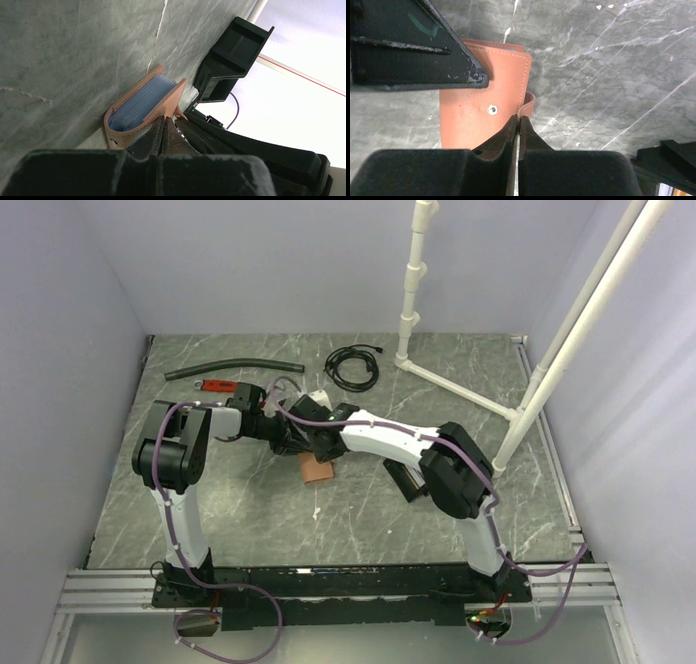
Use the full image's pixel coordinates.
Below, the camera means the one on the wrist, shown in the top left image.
* **sideways offset of the holder at (x=230, y=57) from fingertips:** 10.8 cm to the right
* **the holder at (x=230, y=57) along-axis offset from the jaw tips:** 17.6 cm
